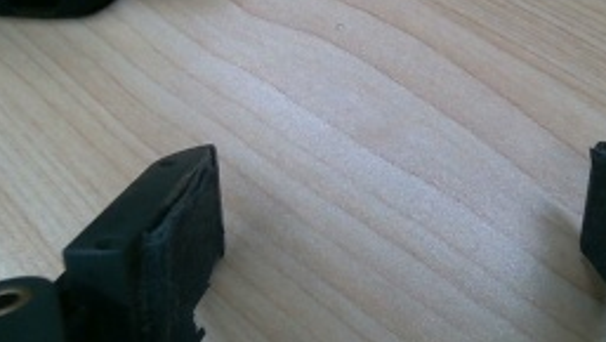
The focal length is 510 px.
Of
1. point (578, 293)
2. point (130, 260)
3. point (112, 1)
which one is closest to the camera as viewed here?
point (130, 260)

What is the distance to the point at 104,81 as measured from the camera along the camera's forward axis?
12.8 centimetres

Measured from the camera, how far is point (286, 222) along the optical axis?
0.354 ft

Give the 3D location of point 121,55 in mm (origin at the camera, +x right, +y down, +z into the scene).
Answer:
(-45, -29, 131)

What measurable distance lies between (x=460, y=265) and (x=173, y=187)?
58 millimetres

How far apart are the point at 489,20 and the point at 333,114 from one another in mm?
49

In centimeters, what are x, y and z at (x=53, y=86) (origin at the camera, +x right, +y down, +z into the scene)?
(-6.0, -2.1, 12.9)

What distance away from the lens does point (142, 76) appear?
12.8 centimetres

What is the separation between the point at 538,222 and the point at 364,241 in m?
0.036

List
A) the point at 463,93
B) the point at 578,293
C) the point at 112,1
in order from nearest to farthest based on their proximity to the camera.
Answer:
1. the point at 578,293
2. the point at 463,93
3. the point at 112,1

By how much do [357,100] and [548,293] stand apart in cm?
5.8

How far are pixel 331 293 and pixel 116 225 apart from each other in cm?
4.8

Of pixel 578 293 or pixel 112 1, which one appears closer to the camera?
pixel 578 293

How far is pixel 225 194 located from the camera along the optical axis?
0.368ft

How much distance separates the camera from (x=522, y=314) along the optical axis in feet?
0.313

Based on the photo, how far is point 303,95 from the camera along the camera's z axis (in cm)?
12.1

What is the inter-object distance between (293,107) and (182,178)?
0.048 meters

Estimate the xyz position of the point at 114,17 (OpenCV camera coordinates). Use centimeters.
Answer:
(-4.9, -4.0, 13.7)

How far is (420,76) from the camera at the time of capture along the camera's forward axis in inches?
4.76

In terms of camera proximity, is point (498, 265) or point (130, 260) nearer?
point (130, 260)

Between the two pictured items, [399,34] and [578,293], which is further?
[399,34]

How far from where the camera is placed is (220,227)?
0.100 m

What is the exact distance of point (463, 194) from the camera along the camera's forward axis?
0.107m
